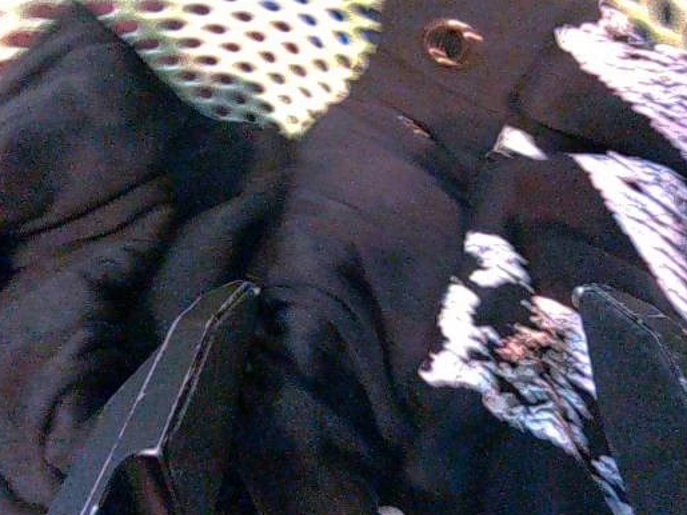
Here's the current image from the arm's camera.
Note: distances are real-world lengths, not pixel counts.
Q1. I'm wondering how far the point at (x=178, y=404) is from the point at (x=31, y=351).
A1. 2.0 in

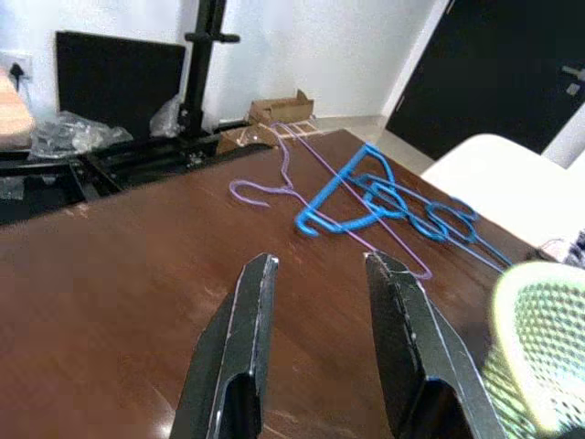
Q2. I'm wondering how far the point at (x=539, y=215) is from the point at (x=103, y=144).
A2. 49.7 in

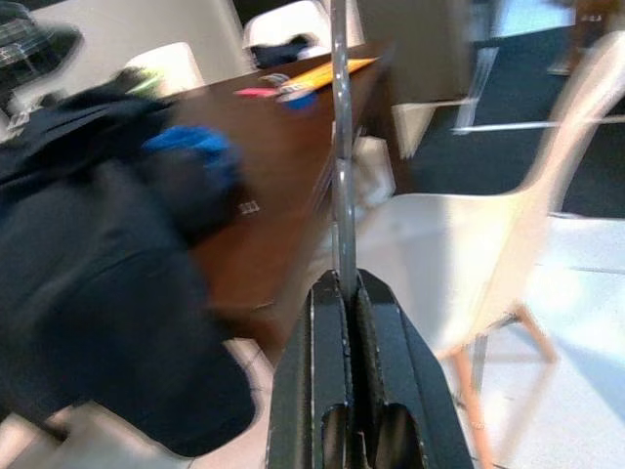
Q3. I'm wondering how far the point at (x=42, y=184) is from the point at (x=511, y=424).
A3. 37.5 in

